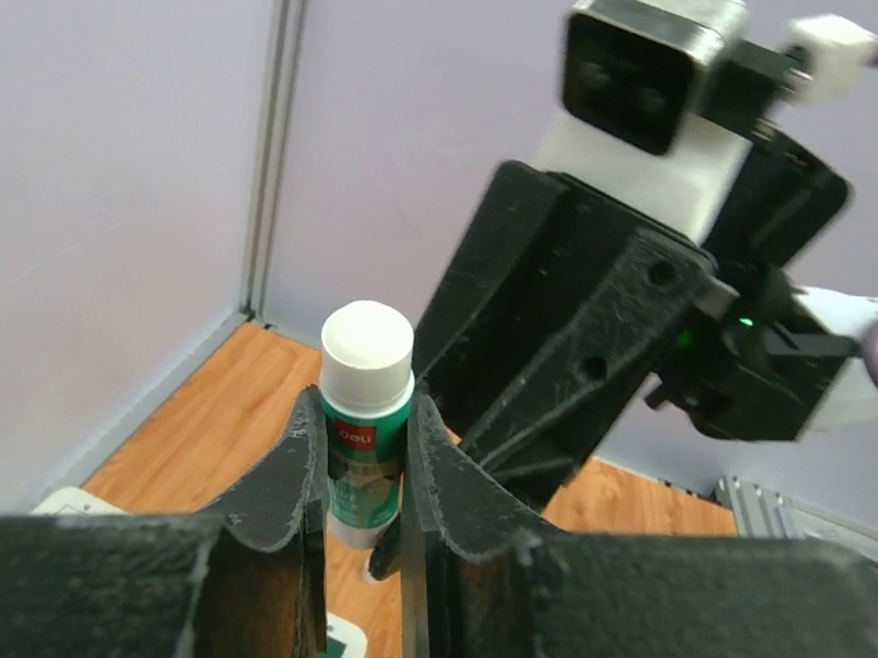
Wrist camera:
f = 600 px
Not the length, the width: how wide is the glue stick? (Unit: inches)
0.6 inches
Give the depth of the glue stick relative to the camera.
Options: 4.3 inches | 9.3 inches
4.3 inches
